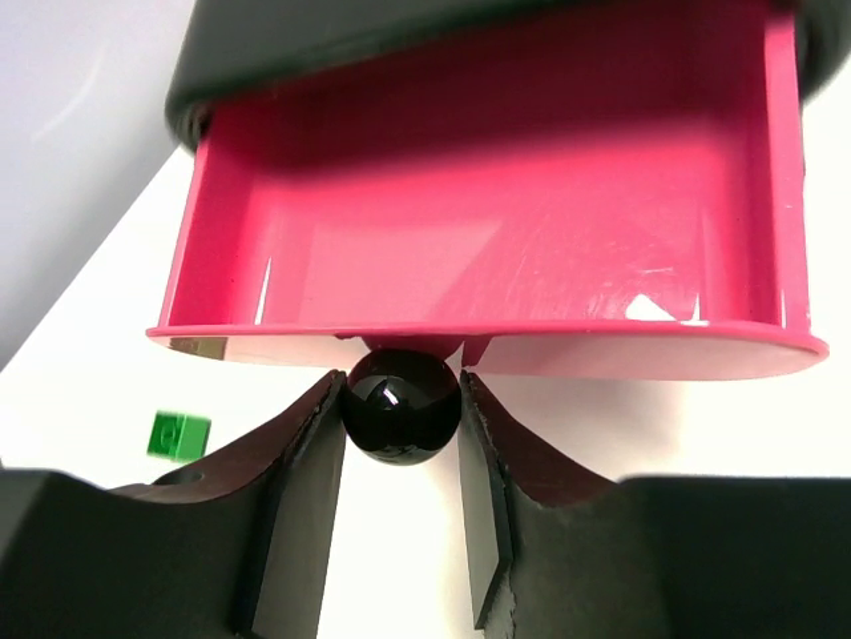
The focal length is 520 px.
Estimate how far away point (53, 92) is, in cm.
42.7
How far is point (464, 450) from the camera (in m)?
0.090
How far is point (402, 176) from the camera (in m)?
0.178
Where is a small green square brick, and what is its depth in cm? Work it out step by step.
Position in the image: (178, 435)
Endpoints: (174, 460), (184, 415)
Span in pixels = √((184 - 174)² + (460 - 415)²) = 46 px
Actual span ≈ 3.0 cm
Depth = focal length × actual span / span in pixels = 520 × 3.0 / 46 = 33.9 cm
